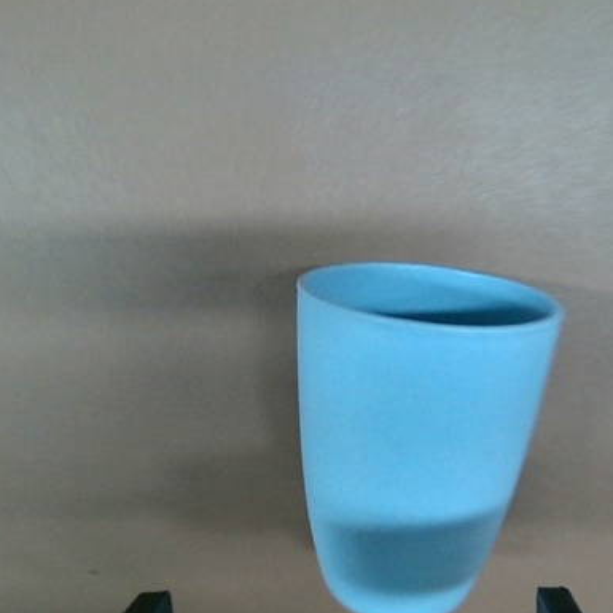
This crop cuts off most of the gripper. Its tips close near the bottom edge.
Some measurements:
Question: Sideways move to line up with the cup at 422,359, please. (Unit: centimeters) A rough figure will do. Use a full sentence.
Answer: To line the gripper up with the cup at 422,359, it needs to move 2 cm to the right.

